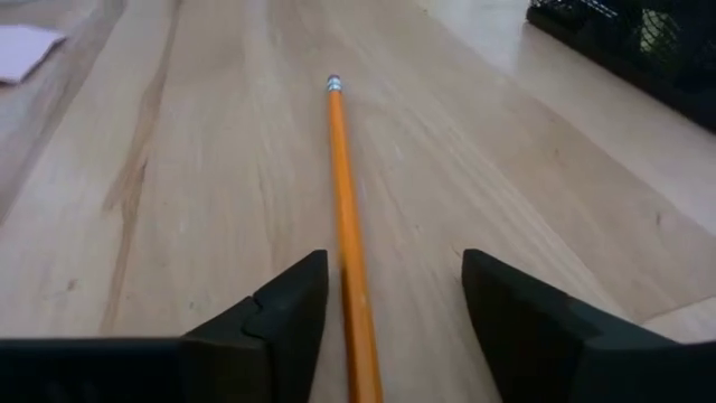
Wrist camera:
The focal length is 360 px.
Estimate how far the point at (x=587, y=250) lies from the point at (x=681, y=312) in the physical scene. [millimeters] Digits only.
21

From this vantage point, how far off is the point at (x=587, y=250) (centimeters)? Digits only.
8.7

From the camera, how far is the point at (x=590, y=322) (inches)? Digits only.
2.1

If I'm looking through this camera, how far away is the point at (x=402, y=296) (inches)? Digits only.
3.2

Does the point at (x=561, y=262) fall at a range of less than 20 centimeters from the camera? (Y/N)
Y

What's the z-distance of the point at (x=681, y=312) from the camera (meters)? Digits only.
0.073

